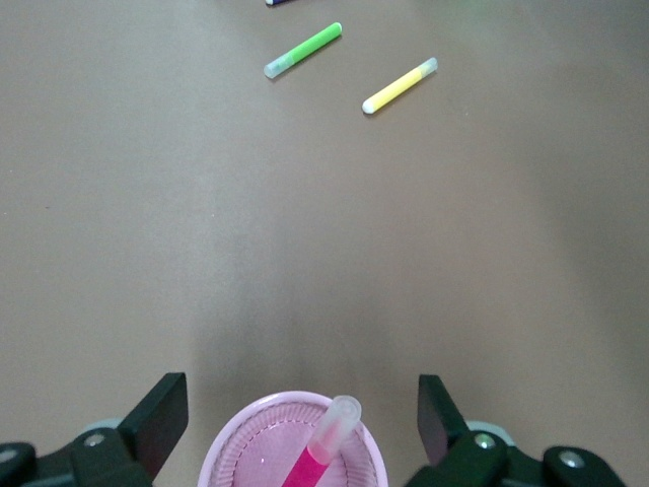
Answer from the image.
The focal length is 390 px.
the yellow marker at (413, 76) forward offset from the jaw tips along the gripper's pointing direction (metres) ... 0.331
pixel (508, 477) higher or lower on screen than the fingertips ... lower
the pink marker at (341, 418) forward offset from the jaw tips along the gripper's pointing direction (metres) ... 0.024
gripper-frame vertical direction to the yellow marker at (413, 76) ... up
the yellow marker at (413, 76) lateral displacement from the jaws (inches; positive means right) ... 4.5
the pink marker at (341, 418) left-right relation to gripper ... right
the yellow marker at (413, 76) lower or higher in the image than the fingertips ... higher
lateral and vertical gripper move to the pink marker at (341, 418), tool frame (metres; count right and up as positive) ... (0.017, -0.023)
